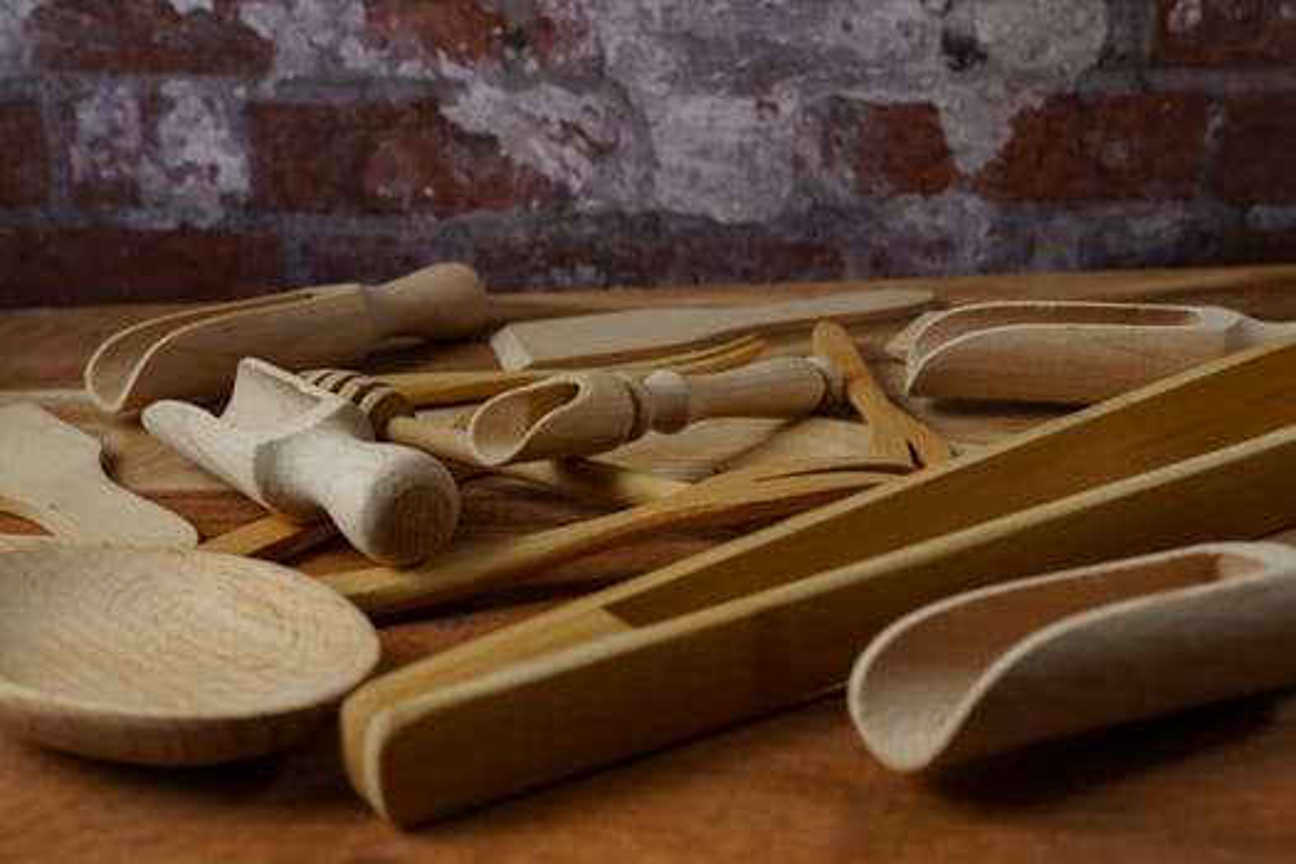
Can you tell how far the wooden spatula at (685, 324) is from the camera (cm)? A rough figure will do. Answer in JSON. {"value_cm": 113}
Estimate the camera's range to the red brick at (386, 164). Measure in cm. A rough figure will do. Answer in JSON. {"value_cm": 139}
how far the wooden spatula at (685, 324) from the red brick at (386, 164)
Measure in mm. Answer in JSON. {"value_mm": 323}
